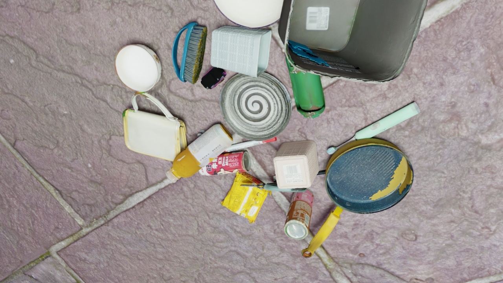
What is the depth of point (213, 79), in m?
0.824
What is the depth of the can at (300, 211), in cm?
89.4
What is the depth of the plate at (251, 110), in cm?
86.7
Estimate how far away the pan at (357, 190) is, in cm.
86.6
